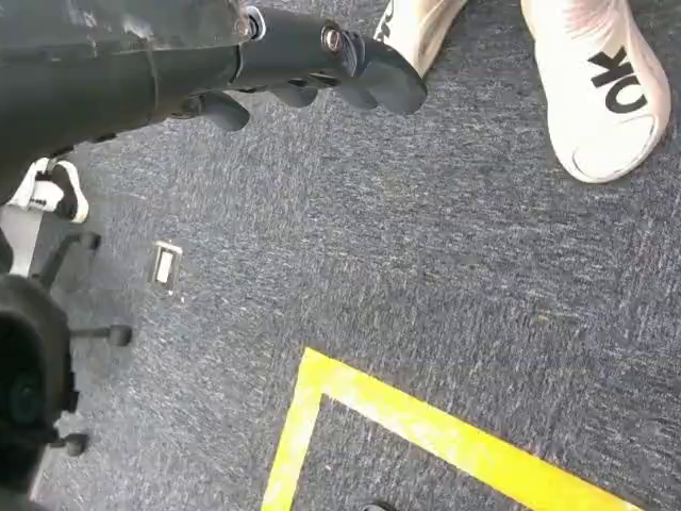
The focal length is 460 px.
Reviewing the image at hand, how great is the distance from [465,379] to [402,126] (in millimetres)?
366

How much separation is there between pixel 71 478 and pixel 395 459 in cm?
99.7

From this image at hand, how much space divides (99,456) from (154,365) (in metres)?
0.328

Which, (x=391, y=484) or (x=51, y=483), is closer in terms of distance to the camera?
(x=391, y=484)

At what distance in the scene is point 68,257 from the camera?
4.228ft

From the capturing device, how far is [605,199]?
51.8 centimetres

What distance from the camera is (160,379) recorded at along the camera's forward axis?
3.189 feet

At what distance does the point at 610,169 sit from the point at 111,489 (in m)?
1.189

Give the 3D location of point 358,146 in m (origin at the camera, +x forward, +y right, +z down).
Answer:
(0.726, 0.026, -0.172)

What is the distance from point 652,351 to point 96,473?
119.5 cm

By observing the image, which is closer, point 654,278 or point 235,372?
point 654,278

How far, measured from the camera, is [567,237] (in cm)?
53.5

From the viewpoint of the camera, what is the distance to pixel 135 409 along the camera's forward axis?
1.015 metres

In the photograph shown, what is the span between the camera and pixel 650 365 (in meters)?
0.477

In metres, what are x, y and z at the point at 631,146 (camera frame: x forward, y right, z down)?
(0.485, 0.296, -0.112)

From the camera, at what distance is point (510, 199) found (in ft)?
1.893

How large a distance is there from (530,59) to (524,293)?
0.963 ft

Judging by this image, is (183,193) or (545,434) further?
(183,193)

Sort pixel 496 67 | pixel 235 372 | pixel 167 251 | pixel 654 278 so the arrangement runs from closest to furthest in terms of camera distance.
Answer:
1. pixel 654 278
2. pixel 496 67
3. pixel 235 372
4. pixel 167 251

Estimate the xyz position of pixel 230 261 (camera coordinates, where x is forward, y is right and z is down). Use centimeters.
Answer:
(87.7, -21.6, 1.1)

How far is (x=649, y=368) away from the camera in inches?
18.78

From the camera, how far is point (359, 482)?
0.653 metres

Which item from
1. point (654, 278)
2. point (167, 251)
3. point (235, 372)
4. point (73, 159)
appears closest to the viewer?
point (654, 278)
